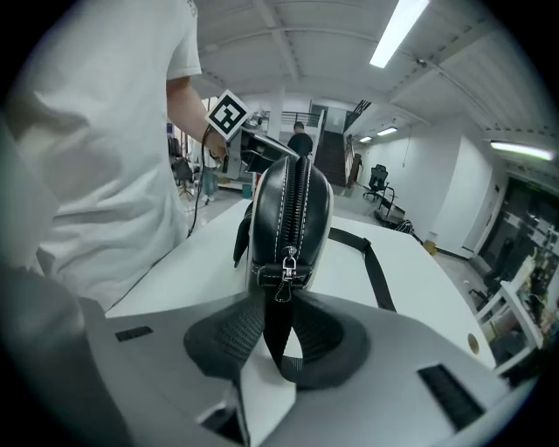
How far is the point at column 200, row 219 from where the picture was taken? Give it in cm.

about 210.4 centimeters

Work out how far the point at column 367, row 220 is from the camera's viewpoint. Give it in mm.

about 2655 millimeters

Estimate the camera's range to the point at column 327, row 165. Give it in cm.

about 474.9 centimeters

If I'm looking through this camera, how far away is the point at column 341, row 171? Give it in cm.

about 469.7 centimeters

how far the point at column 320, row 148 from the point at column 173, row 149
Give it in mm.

about 6089 millimeters

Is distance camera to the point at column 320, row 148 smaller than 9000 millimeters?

yep

